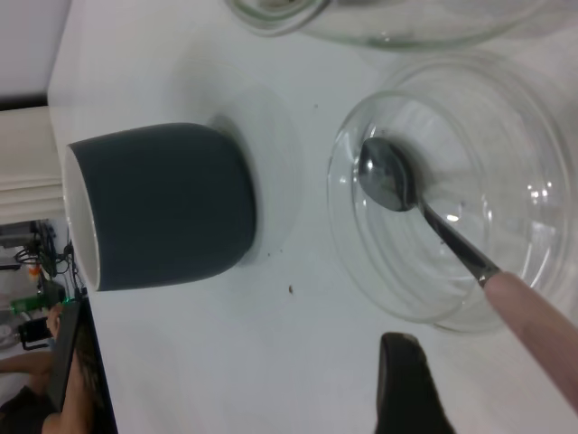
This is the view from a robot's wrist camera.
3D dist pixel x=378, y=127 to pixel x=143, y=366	51 cm.
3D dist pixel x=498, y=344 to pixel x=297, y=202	12 cm.
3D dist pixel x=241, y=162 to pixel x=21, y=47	52 cm.
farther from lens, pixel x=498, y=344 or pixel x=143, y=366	Pixel x=143, y=366.
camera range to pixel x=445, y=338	20 cm.
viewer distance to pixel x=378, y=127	21 cm.
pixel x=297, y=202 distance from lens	27 cm.
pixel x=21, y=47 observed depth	69 cm.
